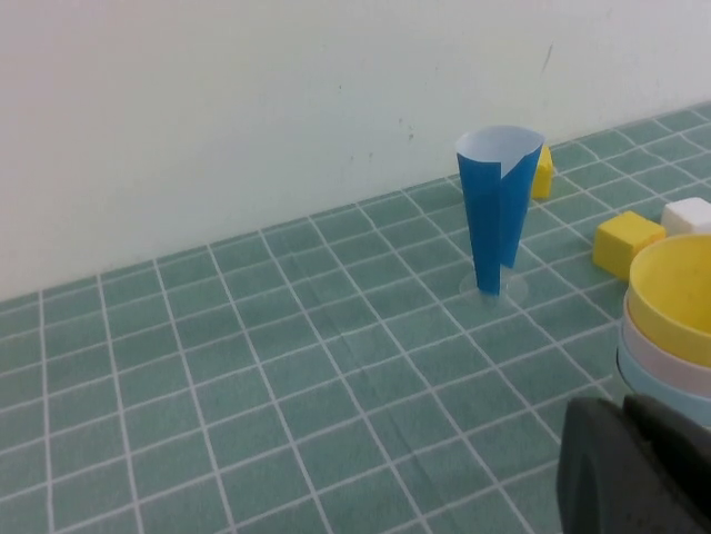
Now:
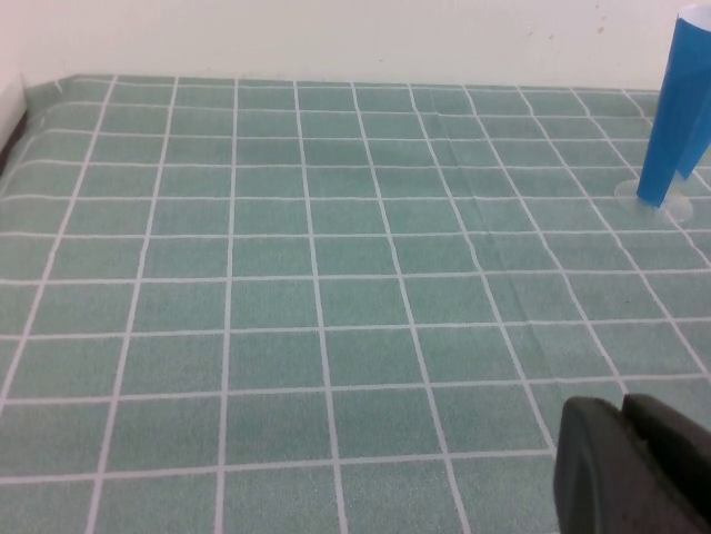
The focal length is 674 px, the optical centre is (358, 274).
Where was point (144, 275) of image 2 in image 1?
[56, 527]
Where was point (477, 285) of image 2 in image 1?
[362, 429]
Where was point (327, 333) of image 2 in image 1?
[239, 530]
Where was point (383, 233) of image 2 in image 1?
[269, 400]
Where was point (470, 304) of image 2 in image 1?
[360, 452]
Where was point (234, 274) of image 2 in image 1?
[139, 497]
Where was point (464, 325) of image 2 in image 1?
[359, 476]
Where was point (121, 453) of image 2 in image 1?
out of view
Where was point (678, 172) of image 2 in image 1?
[502, 266]
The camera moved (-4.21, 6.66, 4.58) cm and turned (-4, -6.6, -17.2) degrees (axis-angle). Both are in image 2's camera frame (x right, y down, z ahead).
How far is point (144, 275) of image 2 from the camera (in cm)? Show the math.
Same point in image 1: (56, 527)
Lens distortion: small
With the camera's turn undone = (56, 527) rotated by (4, 6.6, 17.2) degrees = (99, 383)
Shift in y = 383 - 275 = 108 px
Pixels from centre = 383 - 274 = 109 px
Depth = (focal length * move down - pixels from centre * move ahead) / shift = (674 * 6.66 - 109 * 4.58) / 108 = (4488.84 - 499.22) / 108 = 3989.62 / 108 = 36.9 cm
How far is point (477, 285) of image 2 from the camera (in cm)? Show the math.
Same point in image 1: (362, 429)
Lens distortion: small
With the camera's turn undone = (362, 429) rotated by (4, 6.6, 17.2) degrees = (400, 387)
Shift in y = 387 - 285 = 102 px
Pixels from centre = 387 - 274 = 113 px
Depth = (focal length * move down - pixels from centre * move ahead) / shift = (674 * 6.66 - 113 * 4.58) / 102 = (4488.84 - 517.54) / 102 = 3971.3 / 102 = 38.9 cm
